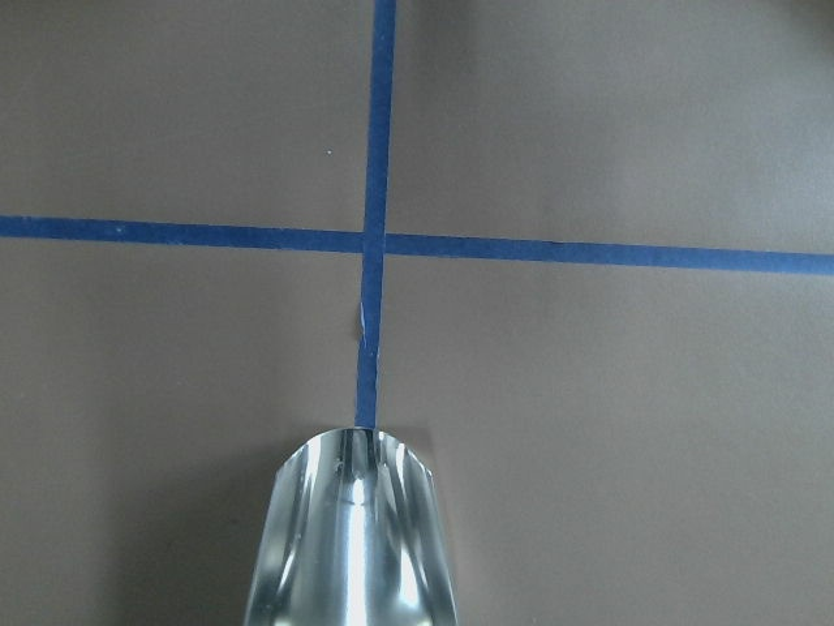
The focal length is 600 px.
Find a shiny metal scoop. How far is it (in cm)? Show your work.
Location: (352, 554)
Edges: (265, 526), (441, 526)
Span in the image = 441 − 265 = 176 px
Physical span ≈ 8.2 cm
Depth = focal length × physical span / span in the image = 600 × 8.2 / 176 = 28.0 cm
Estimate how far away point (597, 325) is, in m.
0.298
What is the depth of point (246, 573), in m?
0.299
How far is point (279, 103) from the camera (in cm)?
28.3
